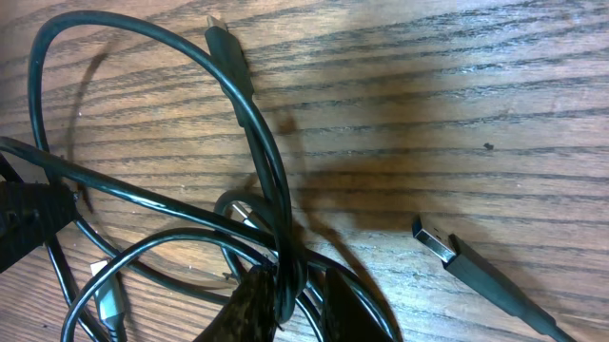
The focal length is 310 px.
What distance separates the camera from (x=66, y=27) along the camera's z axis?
0.122 metres

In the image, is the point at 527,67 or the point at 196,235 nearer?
the point at 527,67

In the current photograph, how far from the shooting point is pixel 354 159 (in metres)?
0.107

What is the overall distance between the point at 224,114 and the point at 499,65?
9.2 cm

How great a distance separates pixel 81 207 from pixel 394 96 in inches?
6.10

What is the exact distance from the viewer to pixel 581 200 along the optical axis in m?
0.091

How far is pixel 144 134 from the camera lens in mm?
131

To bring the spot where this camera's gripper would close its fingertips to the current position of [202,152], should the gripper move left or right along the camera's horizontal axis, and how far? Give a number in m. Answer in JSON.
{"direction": "left", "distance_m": 0.040}

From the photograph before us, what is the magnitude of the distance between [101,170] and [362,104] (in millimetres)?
122

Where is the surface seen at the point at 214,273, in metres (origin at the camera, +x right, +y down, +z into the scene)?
(-0.039, 0.046, 0.137)

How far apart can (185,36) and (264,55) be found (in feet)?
0.108

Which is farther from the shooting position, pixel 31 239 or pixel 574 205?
pixel 31 239

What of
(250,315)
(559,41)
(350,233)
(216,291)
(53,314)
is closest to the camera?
(250,315)

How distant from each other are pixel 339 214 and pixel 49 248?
15.6 cm

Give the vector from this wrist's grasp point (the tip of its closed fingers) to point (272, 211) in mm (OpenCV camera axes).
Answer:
(-10, -21, 10)

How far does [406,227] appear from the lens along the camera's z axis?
0.353 feet

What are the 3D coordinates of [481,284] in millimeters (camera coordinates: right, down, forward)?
(59, 38, 100)

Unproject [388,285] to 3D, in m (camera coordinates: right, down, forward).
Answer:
(0.032, 0.043, 0.114)

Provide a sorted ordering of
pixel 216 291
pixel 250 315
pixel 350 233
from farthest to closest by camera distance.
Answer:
pixel 216 291, pixel 350 233, pixel 250 315

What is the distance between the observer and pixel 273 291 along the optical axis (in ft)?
0.287

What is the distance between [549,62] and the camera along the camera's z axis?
86mm

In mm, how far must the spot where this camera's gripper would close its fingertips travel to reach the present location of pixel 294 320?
46

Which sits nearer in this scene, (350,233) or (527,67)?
(527,67)

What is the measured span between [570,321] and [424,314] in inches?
1.73

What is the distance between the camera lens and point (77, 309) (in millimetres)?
149

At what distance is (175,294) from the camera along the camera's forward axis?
0.146m

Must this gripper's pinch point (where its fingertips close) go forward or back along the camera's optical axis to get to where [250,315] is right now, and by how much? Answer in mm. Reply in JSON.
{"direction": "back", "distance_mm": 32}
